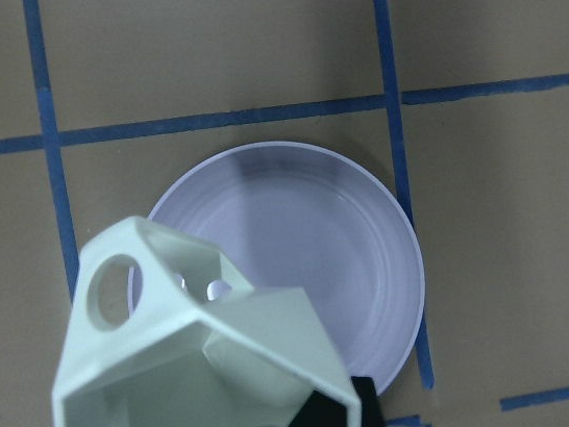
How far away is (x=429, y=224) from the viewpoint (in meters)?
0.352

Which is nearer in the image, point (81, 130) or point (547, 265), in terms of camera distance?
point (81, 130)

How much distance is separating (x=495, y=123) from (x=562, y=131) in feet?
0.176

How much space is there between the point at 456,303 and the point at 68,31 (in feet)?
1.099

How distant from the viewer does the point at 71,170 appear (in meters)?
0.337

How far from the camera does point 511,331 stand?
35.9cm

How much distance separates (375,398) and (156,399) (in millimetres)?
88

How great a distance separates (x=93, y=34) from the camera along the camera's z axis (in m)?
0.334

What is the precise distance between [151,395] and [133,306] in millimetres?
162

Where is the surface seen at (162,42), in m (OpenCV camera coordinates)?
(-0.083, -0.117, 0.337)

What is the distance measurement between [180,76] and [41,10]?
100 millimetres

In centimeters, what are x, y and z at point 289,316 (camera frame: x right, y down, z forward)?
(0.2, 4.0, 18.7)

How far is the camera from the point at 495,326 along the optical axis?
35.8 centimetres

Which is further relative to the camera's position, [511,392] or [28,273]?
[511,392]

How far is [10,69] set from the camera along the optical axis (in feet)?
1.090

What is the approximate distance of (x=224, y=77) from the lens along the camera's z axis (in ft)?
1.116

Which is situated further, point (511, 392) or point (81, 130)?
point (511, 392)

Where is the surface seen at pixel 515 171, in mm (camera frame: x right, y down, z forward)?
(173, -32, 355)

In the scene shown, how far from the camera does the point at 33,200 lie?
0.336m

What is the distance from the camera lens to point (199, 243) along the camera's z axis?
0.244 meters

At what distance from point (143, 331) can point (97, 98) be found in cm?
22.6
